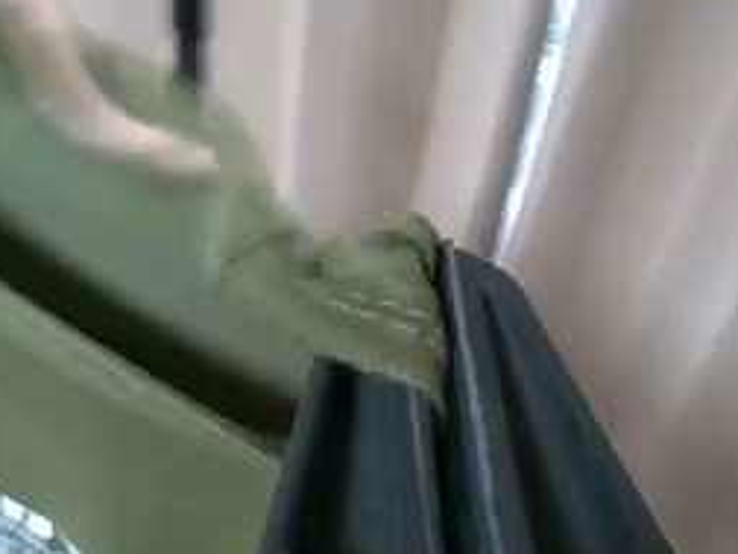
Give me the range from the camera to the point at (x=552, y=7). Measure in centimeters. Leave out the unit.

64

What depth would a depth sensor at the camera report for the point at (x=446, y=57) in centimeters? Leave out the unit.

70

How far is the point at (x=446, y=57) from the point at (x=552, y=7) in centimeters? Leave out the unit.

9

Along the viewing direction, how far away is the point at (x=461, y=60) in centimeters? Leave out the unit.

70

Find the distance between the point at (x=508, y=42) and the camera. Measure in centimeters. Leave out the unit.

67

